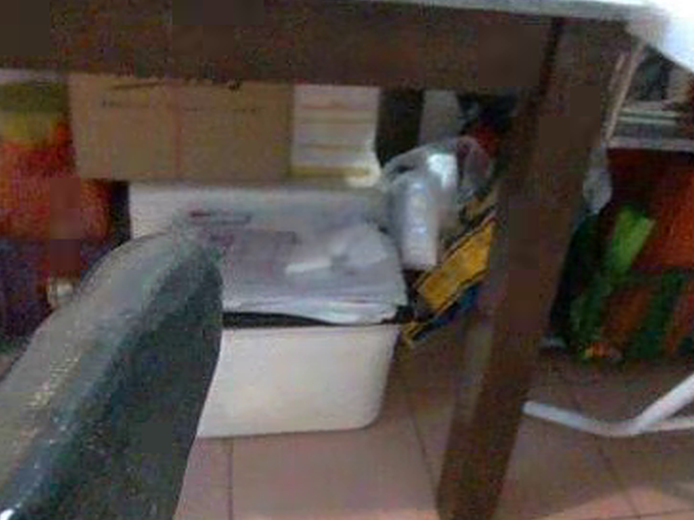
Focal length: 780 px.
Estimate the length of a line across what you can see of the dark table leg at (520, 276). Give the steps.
Real size ≈ 7.3 cm
Opposite edges: (489, 268), (555, 286)
Size in pixels = sqrt((555 - 489)^2 + (286 - 268)^2) = 68 px
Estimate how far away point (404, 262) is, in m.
1.163
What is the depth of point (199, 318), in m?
0.090
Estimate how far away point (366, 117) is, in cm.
121.0
